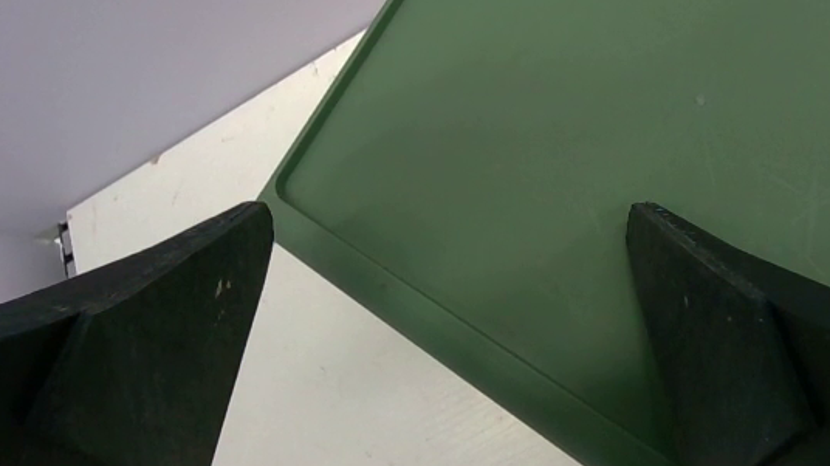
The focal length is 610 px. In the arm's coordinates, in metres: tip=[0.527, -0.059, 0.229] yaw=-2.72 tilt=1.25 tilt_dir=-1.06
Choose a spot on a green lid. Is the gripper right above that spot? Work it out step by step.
Green lid: at (683, 2)
Where the gripper would land: (469, 231)
Gap right in the picture ≈ 0.063 m
Gap up in the picture ≈ 0.059 m
Picture right, in the arm's axes = (cos(yaw), sin(yaw)) = (cos(-2.72), sin(-2.72)) = (-0.912, -0.409)
Picture up, in the arm's axes = (-sin(yaw), cos(yaw)) = (0.409, -0.912)
Move = gap right × picture right + gap up × picture up = 0.063 × (-0.912, -0.409) + 0.059 × (0.409, -0.912) = (-0.033, -0.080) m
Target = tip + move = (0.527, -0.059) + (-0.033, -0.080) = (0.494, -0.139) m
Distance to move = √((-0.033)² + (-0.080)²) = 0.087 m
Lined up (within 0.02 m)? 0.087 ≥ 0.02, so no
